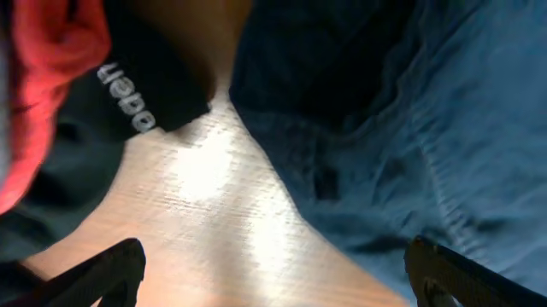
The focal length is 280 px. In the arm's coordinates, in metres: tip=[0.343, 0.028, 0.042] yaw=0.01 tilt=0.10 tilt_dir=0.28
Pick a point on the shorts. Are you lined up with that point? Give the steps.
Shorts: pixel (410, 136)
Where the gripper would land: (263, 175)
Gap right in the image ~ 0.074 m
Gap up in the image ~ 0.021 m
Image right, in the arm's axes = (cos(yaw), sin(yaw)) = (cos(0.01), sin(0.01)) = (1.000, 0.010)
Image up, in the arm's axes = (-sin(yaw), cos(yaw)) = (-0.010, 1.000)
Move = gap right * image right + gap up * image up = 0.074 * (1.000, 0.010) + 0.021 * (-0.010, 1.000) = (0.074, 0.022) m
New position = tip + move = (0.343, 0.028) + (0.074, 0.022) = (0.417, 0.050) m
Distance to move = sqrt(0.074**2 + 0.022**2) = 0.077 m
Lined up (within 0.02 m)? 0.077 >= 0.02, so no
